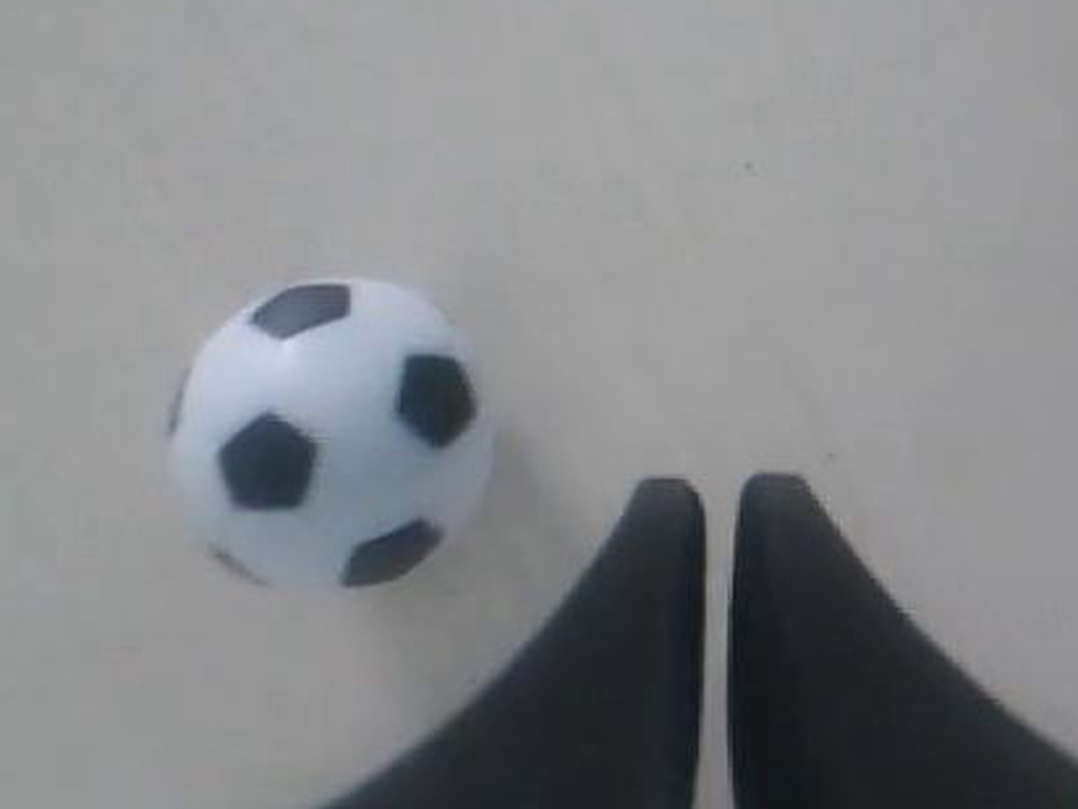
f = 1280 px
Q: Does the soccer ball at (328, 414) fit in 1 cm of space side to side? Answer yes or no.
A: No
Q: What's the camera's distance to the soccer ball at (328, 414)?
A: 0.129 m
